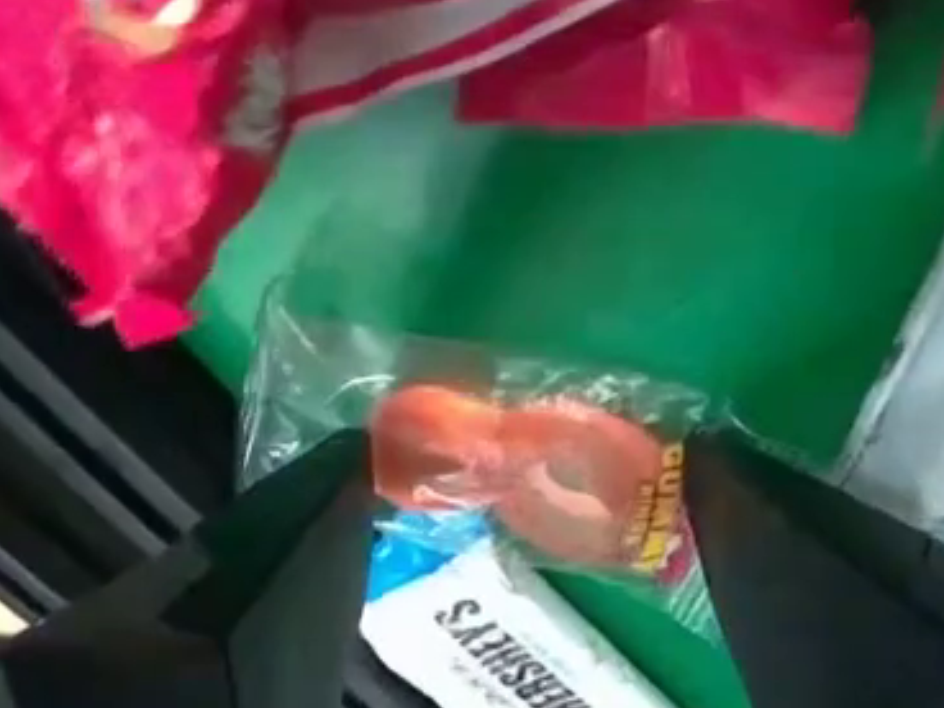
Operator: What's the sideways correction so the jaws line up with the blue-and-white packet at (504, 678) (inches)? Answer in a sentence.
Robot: The TCP must translate sideways to align with the blue-and-white packet at (504, 678), by 0.2 inches to the left.
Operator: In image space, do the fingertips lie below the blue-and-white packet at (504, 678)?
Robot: No.
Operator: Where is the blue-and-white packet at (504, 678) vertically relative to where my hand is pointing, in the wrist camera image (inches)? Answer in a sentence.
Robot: Relative to where the jaws point in the wrist view, the blue-and-white packet at (504, 678) is 1.8 inches down.
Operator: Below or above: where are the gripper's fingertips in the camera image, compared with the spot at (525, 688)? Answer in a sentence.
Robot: In the camera image, the gripper's fingertips are above the spot at (525, 688).
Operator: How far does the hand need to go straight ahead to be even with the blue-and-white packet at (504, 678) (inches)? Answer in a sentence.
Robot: For the fingertips to be even with the blue-and-white packet at (504, 678), the arm must advance 0.5 inches.
